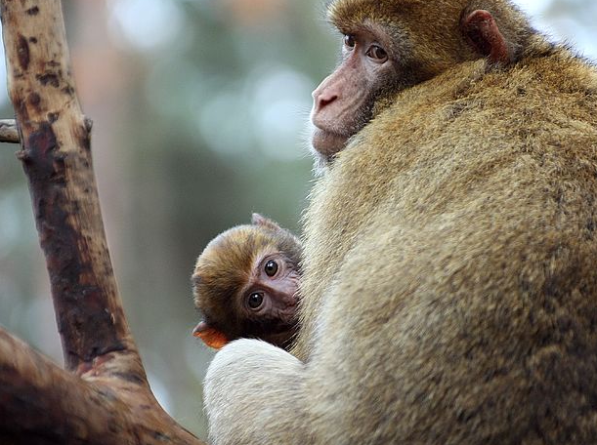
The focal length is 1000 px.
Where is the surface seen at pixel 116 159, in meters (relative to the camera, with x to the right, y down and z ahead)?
(-3.51, -1.22, 19.54)

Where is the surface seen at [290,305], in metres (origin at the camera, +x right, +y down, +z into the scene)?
(-0.04, 0.47, 5.65)

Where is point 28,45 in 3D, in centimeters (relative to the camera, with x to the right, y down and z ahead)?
(-102, -67, 385)

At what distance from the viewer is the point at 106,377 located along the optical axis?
3.53m

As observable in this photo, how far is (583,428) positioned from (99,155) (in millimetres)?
16828

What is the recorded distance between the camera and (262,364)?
13.2 ft

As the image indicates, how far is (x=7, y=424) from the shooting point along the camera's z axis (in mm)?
3004

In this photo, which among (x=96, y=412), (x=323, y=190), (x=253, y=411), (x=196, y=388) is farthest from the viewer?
(x=196, y=388)

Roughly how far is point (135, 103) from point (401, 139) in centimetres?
1829

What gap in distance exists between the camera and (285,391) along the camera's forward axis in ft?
12.6

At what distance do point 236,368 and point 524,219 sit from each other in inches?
51.7

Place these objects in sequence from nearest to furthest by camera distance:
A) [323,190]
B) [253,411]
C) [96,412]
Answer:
[96,412]
[253,411]
[323,190]

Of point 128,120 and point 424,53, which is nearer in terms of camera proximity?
point 424,53

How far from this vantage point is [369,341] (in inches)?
142

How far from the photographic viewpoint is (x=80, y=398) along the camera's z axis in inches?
125

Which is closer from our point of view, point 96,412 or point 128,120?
point 96,412

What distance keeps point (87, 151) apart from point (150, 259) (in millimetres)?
17471

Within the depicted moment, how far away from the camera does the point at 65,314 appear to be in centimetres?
367

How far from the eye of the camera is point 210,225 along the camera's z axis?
29.5 meters

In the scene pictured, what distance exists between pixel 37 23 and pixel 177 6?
24.5 metres

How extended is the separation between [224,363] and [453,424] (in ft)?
3.71

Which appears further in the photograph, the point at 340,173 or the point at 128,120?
the point at 128,120

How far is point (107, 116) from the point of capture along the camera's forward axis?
66.1 ft
